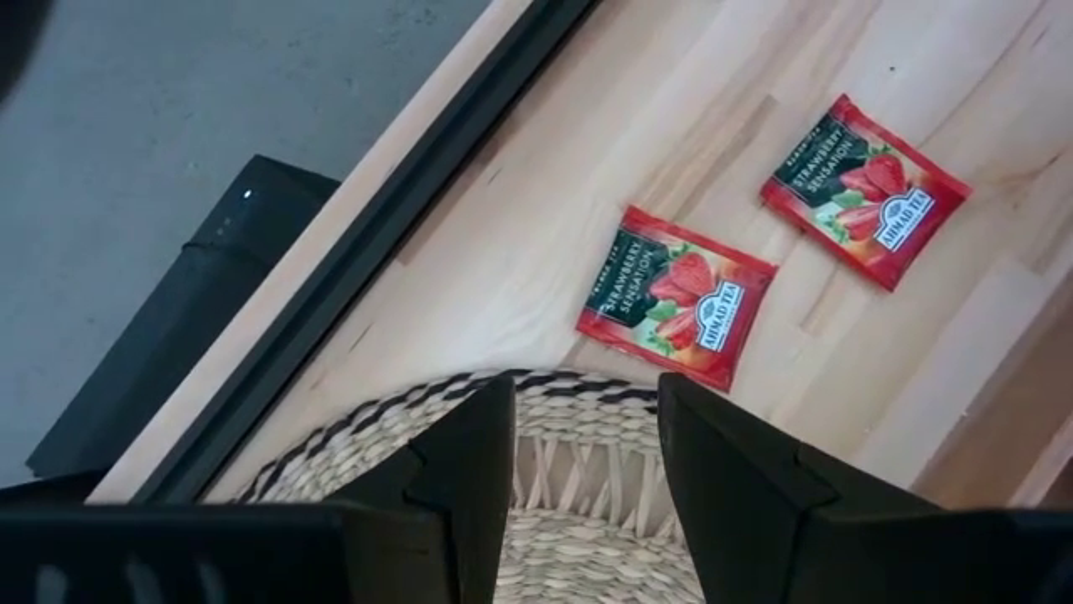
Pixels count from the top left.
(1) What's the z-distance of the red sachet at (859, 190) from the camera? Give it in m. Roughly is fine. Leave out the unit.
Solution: 0.25
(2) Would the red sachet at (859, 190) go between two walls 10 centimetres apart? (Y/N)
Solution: Y
